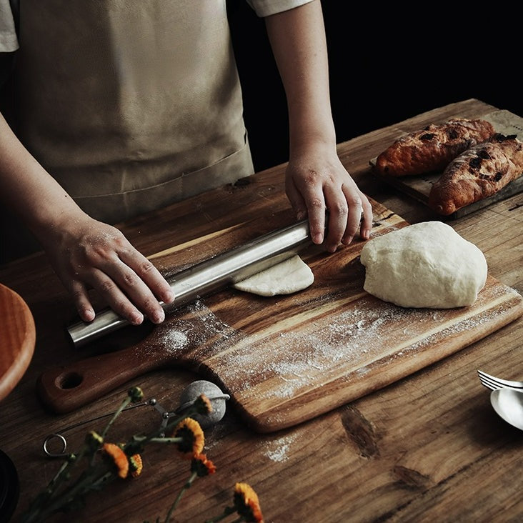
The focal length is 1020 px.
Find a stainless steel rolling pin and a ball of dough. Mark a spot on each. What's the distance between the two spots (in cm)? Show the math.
Stainless steel rolling pin: at (208, 276), depth ≈ 130.3 cm
Ball of dough: at (424, 267), depth ≈ 128.0 cm
Difference across the image ≈ 27.2 cm
Depth difference = 130.3 - 128.0 = 2.3 cm
Distance = √(difference across the image² + depth difference²) = √(27.2² + 2.3²) = 27.3 cm
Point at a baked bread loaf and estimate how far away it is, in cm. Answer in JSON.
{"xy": [431, 146], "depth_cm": 153.4}
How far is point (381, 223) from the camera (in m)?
1.442
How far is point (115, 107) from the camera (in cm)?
146.3
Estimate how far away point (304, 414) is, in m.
1.139
